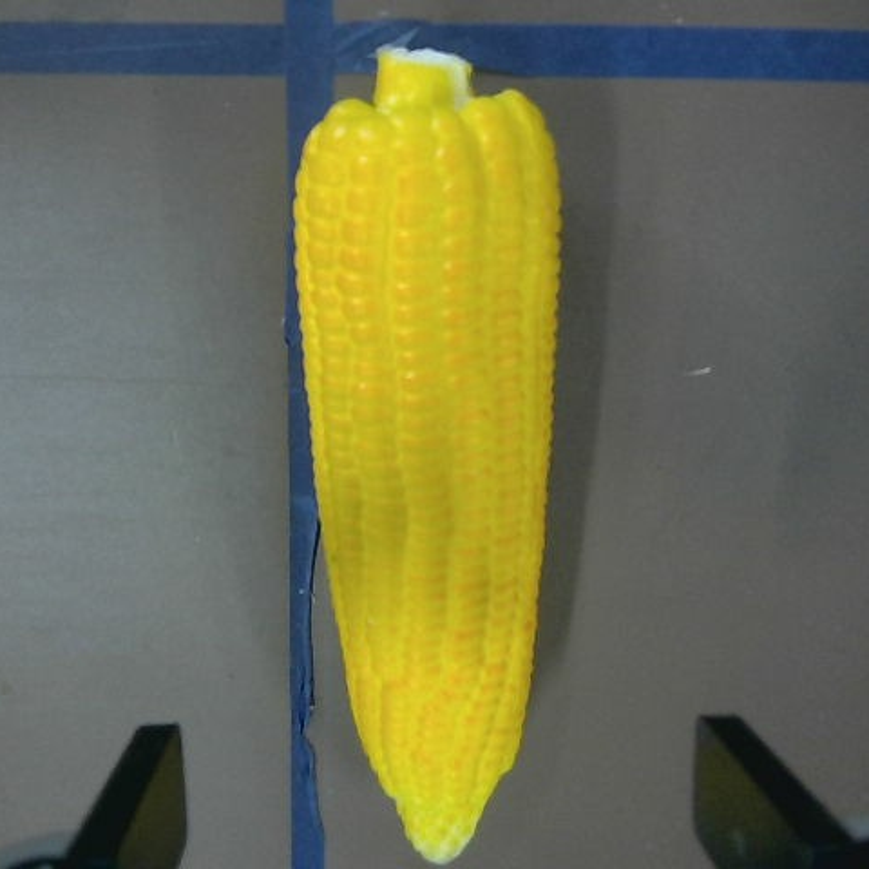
- Sideways adjustment for the corn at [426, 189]?
- left by 3 millimeters
- In the hand cam, gripper up or down to aim squarely at the corn?
(1) up
(2) down
- (1)
